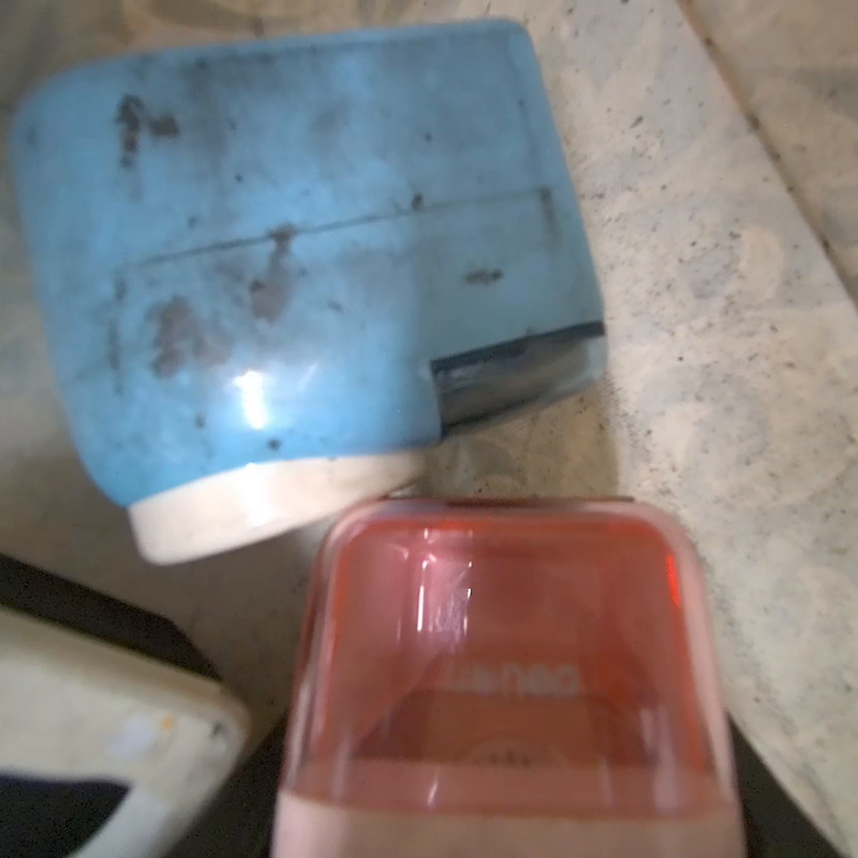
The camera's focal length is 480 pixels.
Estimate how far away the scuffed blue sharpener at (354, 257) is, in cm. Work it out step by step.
True span ≈ 8.1 cm
Opposite edges: (46, 335), (578, 202)
Apparent span = √((578 - 46)² + (335 - 202)²) = 548 px
Depth = focal length × true span / apparent span = 480 × 8.1 / 548 = 7.1 cm
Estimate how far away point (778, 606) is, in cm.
10.8
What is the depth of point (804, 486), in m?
0.107
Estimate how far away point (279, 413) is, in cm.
6.5
